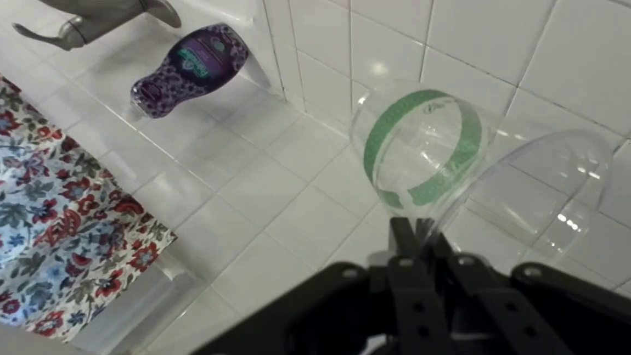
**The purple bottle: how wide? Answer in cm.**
about 9.5cm

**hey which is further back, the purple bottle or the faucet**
the faucet

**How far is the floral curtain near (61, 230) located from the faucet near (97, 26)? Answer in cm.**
about 51.7cm

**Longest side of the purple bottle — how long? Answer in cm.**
about 22.3cm

